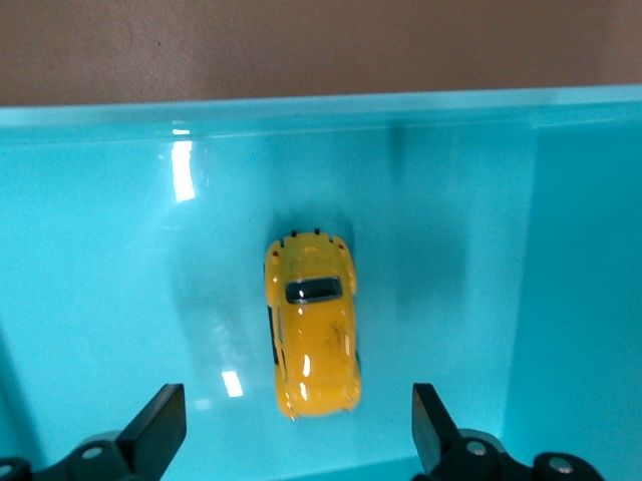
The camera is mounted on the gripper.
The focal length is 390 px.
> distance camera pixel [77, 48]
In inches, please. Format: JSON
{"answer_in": 6.4}
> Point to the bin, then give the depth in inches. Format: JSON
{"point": [120, 252], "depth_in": 7.4}
